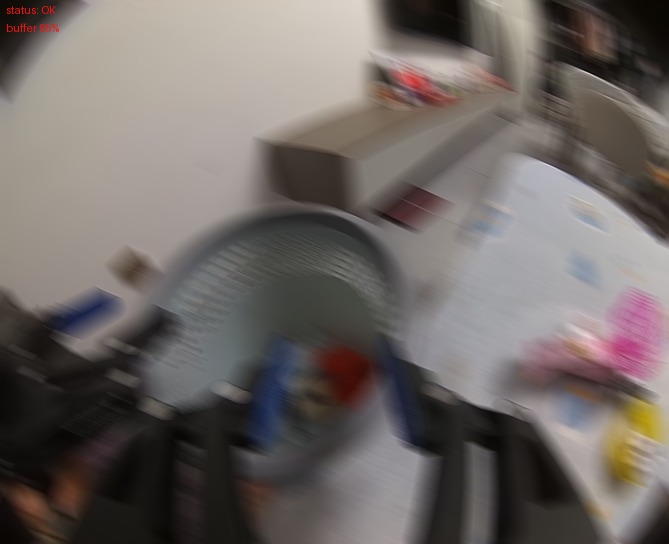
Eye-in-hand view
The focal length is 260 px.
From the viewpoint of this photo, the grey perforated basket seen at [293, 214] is twenty-seven centimetres away.
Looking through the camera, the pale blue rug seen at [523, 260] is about twenty-one centimetres away.
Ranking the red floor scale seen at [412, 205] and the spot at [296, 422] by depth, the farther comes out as the red floor scale seen at [412, 205].
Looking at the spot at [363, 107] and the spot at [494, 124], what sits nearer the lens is the spot at [363, 107].
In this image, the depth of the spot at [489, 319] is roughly eighteen centimetres.
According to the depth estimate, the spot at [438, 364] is sixteen centimetres from the camera.
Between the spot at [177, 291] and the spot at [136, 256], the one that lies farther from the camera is the spot at [136, 256].
